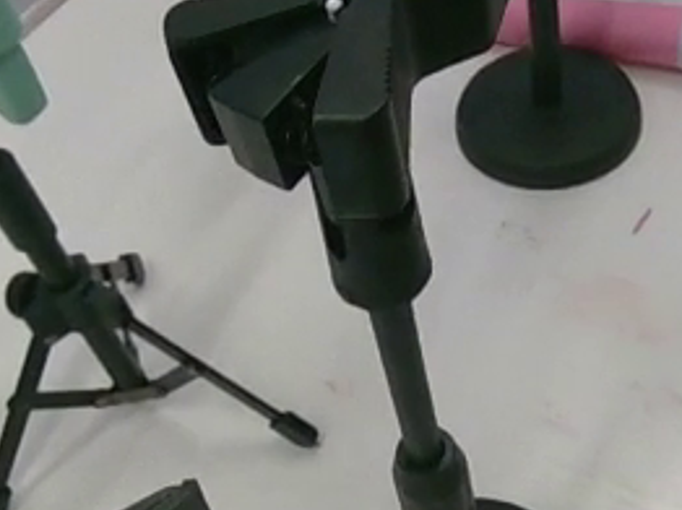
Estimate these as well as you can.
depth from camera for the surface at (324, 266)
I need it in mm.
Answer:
Approximately 573 mm
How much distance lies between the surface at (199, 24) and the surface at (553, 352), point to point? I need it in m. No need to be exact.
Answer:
Approximately 0.34 m
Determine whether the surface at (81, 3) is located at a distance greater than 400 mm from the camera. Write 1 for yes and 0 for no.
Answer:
1
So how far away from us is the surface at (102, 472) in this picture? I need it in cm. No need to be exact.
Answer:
Approximately 51 cm
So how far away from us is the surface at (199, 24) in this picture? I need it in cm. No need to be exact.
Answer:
Approximately 20 cm
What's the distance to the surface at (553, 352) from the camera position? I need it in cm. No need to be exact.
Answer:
Approximately 51 cm
